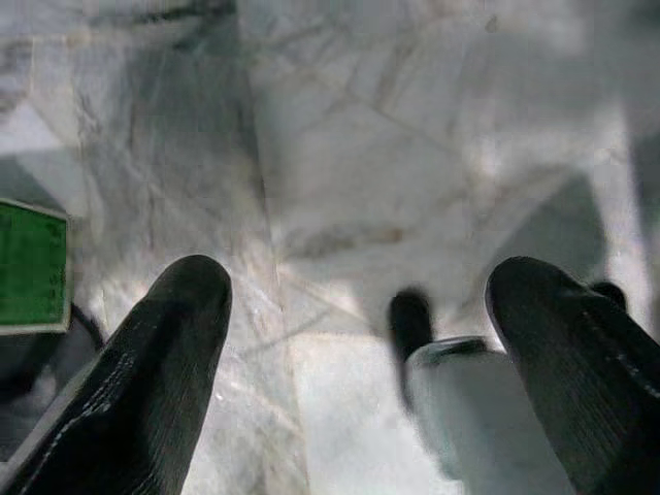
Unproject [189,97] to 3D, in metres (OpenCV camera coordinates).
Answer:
(-0.237, -0.248, 0.686)

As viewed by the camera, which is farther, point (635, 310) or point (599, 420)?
point (635, 310)

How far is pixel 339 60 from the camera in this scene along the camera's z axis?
0.659 metres

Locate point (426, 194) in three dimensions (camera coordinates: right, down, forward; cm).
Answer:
(14.0, -8.3, 64.3)

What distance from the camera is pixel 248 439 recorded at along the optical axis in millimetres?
669

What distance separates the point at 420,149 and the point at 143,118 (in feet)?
1.492

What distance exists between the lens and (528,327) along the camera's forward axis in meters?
0.085

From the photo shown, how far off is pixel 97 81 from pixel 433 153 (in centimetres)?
57.4

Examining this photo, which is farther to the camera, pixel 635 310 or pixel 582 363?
pixel 635 310

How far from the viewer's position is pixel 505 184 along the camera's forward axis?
2.078 feet

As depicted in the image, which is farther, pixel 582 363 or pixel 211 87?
pixel 211 87

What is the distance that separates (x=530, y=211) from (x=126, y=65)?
695 millimetres

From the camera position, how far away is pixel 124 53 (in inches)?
27.74

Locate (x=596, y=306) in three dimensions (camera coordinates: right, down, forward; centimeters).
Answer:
(4.5, 1.0, 7.3)

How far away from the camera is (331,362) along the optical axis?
2.147 ft

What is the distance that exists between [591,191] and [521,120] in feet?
0.485

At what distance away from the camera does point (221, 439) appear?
0.674m

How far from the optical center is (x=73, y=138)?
714mm

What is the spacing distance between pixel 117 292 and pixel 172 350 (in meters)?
0.718

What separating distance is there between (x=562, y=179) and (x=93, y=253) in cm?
75.7

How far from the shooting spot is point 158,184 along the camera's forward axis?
2.265 ft
